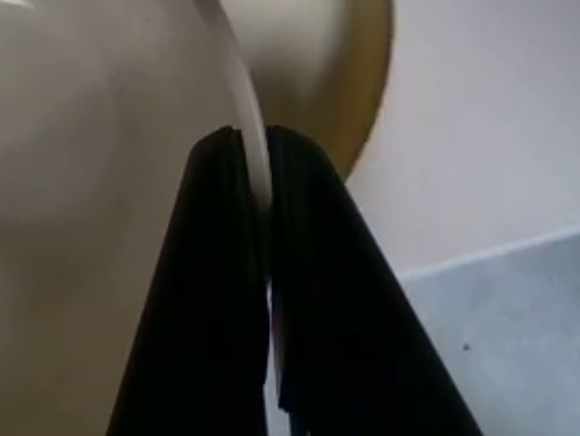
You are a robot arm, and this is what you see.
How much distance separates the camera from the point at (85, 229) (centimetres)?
17.1 centimetres
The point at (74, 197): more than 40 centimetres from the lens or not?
no
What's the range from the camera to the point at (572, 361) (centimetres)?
59.0 centimetres
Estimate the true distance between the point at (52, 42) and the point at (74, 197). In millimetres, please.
38 millimetres
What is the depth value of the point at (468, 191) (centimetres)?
20.3 centimetres
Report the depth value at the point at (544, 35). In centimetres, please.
20.1 centimetres
